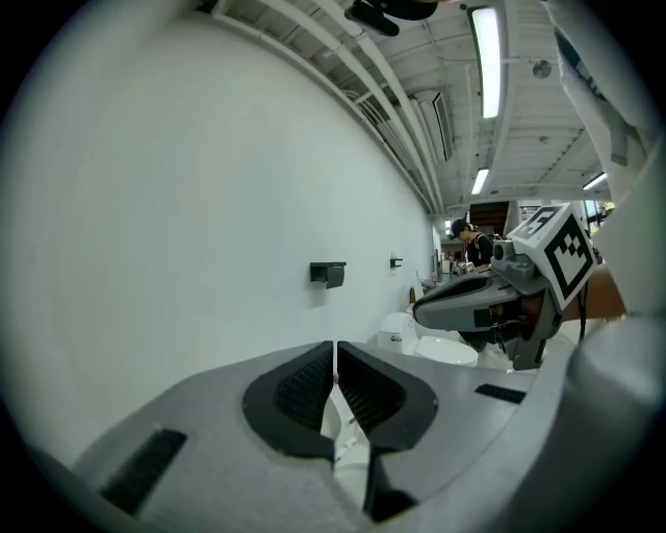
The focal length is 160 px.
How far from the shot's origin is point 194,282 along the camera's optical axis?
0.414 metres

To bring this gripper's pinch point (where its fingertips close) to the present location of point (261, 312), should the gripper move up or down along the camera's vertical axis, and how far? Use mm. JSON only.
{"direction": "down", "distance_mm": 139}

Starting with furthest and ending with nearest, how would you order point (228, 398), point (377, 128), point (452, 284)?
point (377, 128), point (452, 284), point (228, 398)

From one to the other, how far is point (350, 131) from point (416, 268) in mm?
2438

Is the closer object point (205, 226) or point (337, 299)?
point (205, 226)

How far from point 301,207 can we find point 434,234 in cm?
612.6

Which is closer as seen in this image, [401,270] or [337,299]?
[337,299]

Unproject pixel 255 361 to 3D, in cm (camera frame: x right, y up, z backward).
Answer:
(-4.2, -5.3, -7.3)

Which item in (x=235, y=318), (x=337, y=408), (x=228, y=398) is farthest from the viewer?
(x=235, y=318)

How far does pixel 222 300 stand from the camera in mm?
483

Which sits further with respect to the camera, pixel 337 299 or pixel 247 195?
pixel 337 299

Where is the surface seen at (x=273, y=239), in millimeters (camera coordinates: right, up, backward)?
(-249, 110, -642)

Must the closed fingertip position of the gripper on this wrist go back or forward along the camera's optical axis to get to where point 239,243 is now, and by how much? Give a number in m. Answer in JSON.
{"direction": "forward", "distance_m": 0.425}

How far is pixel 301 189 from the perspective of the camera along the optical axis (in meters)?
0.754

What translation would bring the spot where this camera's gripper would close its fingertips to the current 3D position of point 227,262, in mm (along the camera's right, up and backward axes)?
(-379, 63, -391)

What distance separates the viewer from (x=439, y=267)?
5.315 m

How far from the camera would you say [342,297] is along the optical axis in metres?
1.000

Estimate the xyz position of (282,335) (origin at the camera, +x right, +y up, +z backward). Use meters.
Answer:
(-0.223, -0.319, -0.662)

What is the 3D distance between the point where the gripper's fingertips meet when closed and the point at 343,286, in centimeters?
90.9

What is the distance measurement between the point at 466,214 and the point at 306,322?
20.999 feet

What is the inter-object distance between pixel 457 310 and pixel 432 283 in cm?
252.1

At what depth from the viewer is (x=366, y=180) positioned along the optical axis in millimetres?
1306

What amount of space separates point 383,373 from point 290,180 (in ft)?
2.709

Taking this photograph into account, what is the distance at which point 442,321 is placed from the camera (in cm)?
11.6

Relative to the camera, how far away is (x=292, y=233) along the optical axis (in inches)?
28.34

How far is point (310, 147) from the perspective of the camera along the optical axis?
2.616ft

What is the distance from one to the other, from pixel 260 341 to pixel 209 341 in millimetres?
204
